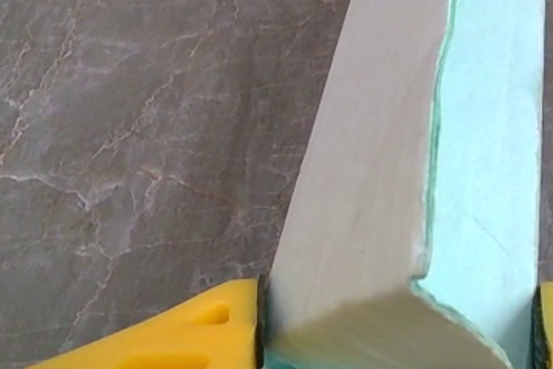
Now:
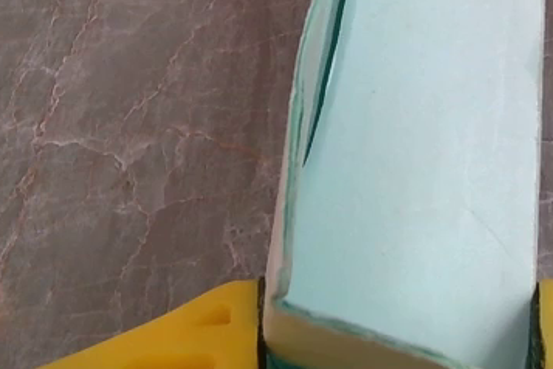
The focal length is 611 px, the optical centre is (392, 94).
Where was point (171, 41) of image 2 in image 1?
[148, 83]
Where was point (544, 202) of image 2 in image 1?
hidden
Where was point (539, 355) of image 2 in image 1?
on the gripper
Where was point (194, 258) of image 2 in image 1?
[158, 306]
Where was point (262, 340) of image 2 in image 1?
on the gripper
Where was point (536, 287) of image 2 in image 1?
on the gripper
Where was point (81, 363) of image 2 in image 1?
on the gripper
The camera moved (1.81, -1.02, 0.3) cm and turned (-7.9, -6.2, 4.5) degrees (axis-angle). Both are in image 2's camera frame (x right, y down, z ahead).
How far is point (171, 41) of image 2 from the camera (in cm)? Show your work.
Match in image 1: (148, 83)
Lens distortion: small
Without the rotation = (148, 83) rotated by (7.9, 6.2, -4.5) degrees = (216, 16)
Parallax in x = 216 − 171 = 45 px
Pixels from centre = 216 − 392 = -176 px
Depth = (focal length × move right − pixels from centre × move ahead) ÷ parallax = (611 × 1.81 − (-176) × 0.3) ÷ 45 = (1105.91 − (-52.8)) ÷ 45 = 1158.71 ÷ 45 = 25.7 cm
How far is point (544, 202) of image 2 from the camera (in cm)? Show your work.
Match in image 1: hidden, so can't triangulate
Depth ≈ 19.7 cm
